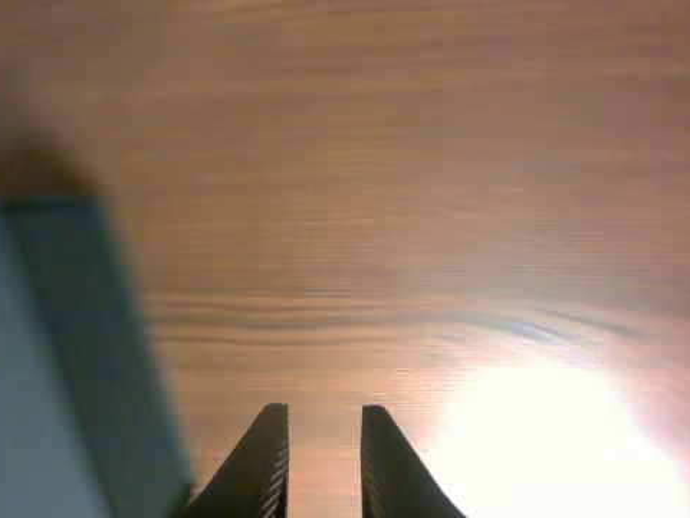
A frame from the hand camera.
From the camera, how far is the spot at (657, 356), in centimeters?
26.0 cm
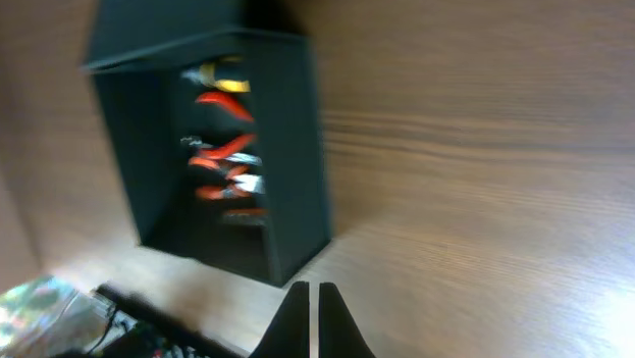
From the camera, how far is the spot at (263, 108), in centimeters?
22.4 cm
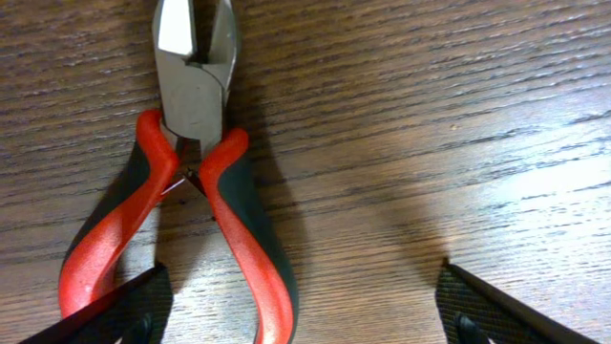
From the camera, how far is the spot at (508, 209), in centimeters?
8.6 cm
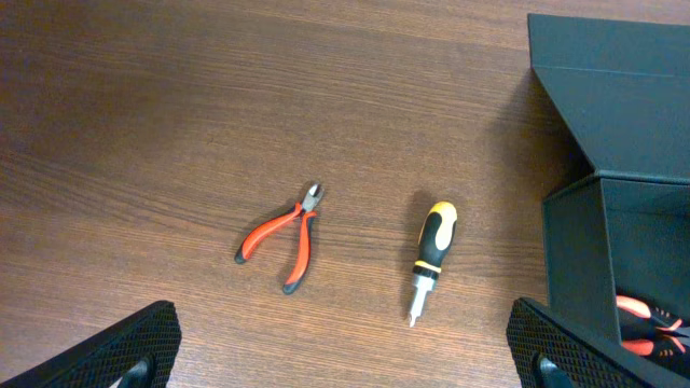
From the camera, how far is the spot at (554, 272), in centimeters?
33.4 cm
